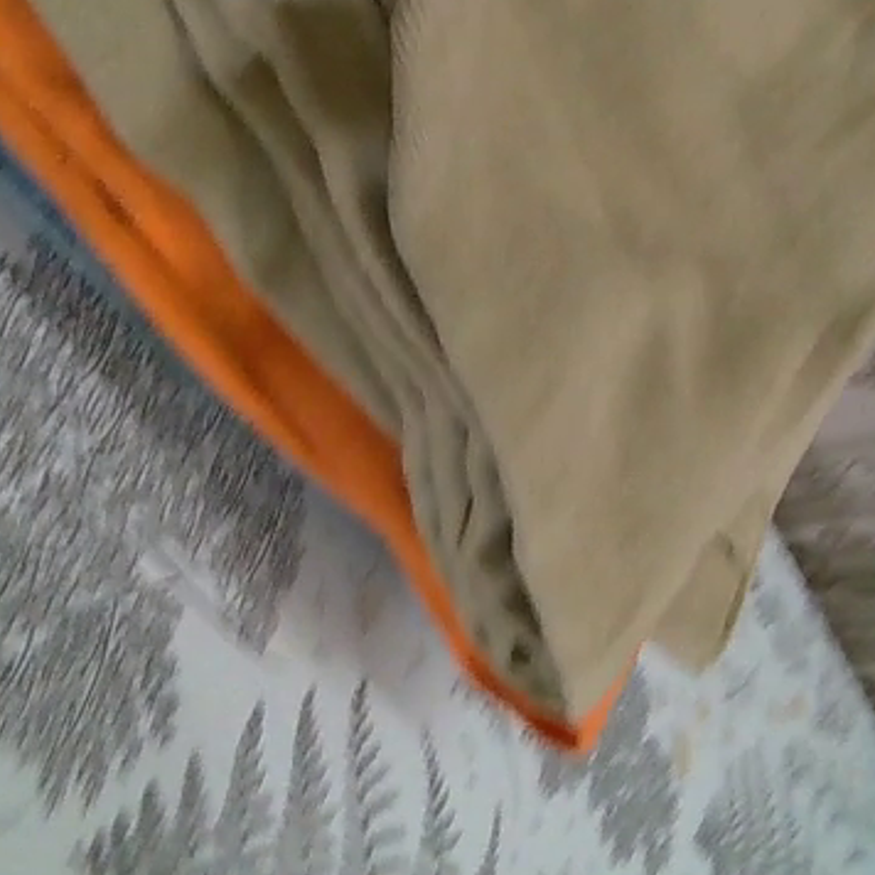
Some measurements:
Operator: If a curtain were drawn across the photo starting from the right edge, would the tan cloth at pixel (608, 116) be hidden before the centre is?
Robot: Yes
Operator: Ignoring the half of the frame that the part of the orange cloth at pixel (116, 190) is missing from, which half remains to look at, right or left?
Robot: Left
